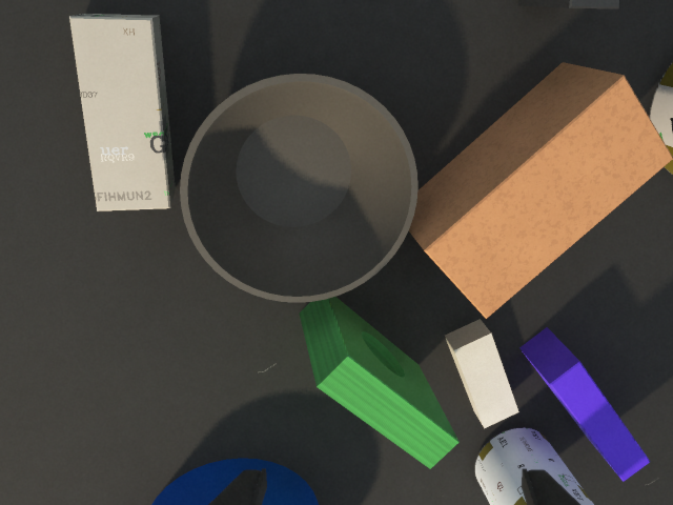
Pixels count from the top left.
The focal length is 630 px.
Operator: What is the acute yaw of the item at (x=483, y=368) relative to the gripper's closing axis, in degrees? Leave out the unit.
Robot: 70
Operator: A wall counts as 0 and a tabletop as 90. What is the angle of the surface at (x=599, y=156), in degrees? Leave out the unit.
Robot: 90
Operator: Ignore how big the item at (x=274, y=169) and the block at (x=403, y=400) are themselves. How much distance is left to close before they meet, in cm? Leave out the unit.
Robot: 1.5
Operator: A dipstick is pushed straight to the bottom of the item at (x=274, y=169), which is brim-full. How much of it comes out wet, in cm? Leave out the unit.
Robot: 3.9
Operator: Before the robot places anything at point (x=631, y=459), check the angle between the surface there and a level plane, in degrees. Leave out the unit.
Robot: 0
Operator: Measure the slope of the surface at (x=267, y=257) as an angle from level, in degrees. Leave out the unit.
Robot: 58
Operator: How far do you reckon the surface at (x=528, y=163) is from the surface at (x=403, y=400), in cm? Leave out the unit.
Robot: 12.3
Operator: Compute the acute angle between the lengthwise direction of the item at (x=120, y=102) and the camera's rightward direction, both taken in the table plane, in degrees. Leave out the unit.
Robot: 90
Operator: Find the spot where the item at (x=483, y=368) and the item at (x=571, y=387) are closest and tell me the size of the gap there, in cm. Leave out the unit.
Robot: 1.7
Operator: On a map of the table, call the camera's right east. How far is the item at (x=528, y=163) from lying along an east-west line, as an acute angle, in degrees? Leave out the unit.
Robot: 41
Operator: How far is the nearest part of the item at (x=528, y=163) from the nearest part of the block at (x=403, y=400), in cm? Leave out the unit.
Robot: 5.2
